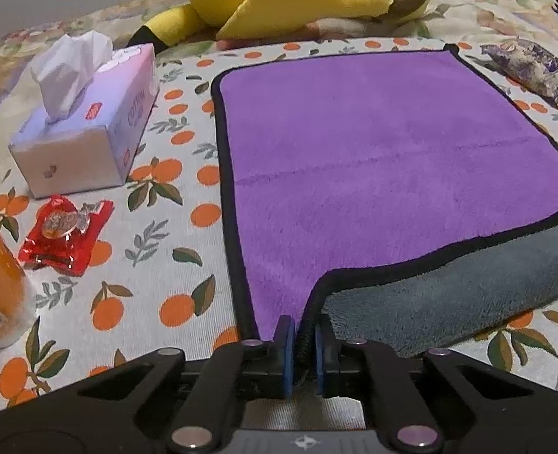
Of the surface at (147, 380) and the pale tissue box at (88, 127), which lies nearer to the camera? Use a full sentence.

Between the surface at (147, 380) and the pale tissue box at (88, 127), the lens is nearest to the surface at (147, 380).

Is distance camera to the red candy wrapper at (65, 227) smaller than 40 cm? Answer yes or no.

yes

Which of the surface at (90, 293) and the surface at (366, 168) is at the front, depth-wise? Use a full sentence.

The surface at (90, 293) and the surface at (366, 168) differ in depth, and the closer of them is the surface at (90, 293).

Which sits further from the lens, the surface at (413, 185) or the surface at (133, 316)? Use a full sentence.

Between the surface at (133, 316) and the surface at (413, 185), the more distant from the lens is the surface at (413, 185).

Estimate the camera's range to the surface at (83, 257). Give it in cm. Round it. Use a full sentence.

The estimated depth of the surface at (83, 257) from the camera is 23 cm.

